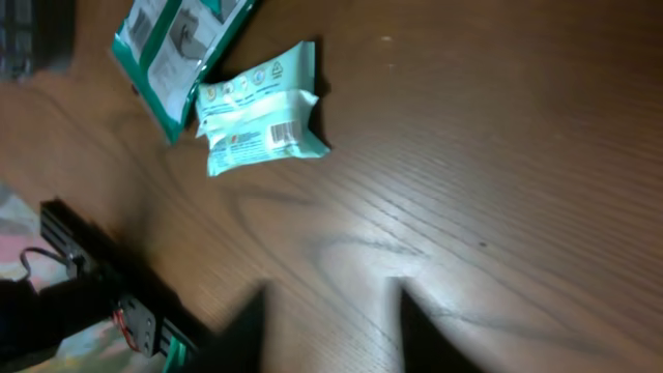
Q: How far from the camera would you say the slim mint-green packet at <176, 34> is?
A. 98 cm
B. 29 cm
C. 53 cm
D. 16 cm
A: B. 29 cm
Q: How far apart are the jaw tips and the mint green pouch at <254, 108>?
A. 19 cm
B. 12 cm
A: A. 19 cm
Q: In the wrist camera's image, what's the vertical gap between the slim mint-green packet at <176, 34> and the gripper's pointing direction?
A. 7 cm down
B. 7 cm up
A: B. 7 cm up
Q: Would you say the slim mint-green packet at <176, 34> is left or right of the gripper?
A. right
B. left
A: B. left
